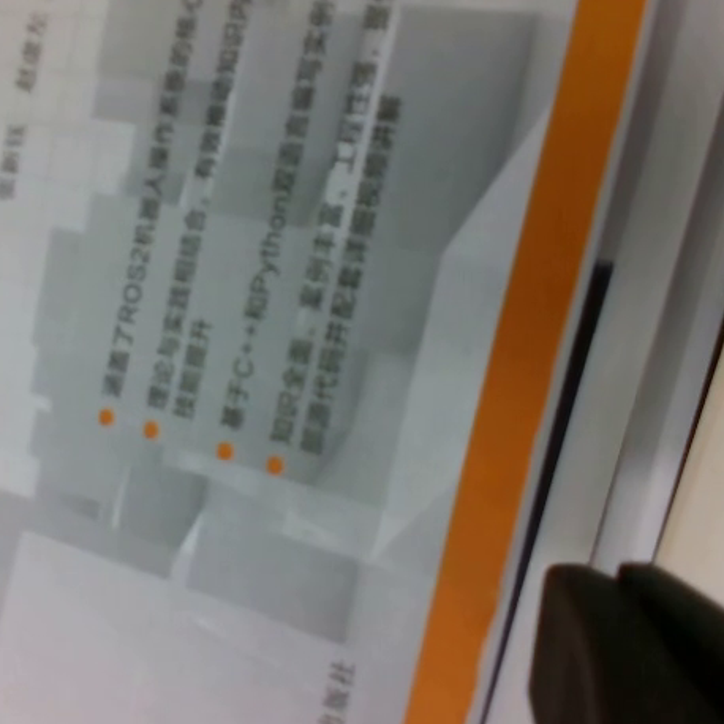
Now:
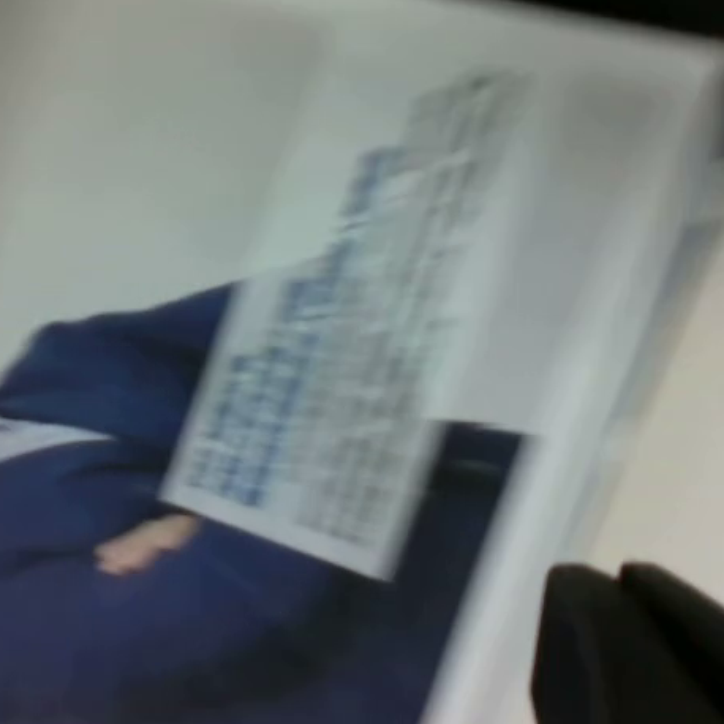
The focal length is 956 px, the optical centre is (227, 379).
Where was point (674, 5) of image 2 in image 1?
out of view
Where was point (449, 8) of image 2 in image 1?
out of view
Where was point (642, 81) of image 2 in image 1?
out of view
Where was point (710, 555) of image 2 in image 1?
out of view
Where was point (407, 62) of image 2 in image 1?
out of view
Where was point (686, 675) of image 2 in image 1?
on the gripper
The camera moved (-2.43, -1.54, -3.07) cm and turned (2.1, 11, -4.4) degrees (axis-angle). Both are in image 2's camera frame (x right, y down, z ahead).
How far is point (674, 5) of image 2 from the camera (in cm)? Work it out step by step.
Match in image 1: out of view, so can't triangulate
Depth by eye ≈ 18.4 cm
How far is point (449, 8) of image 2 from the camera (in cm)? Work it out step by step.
Match in image 1: out of view, so can't triangulate
Depth by eye ≈ 19.8 cm
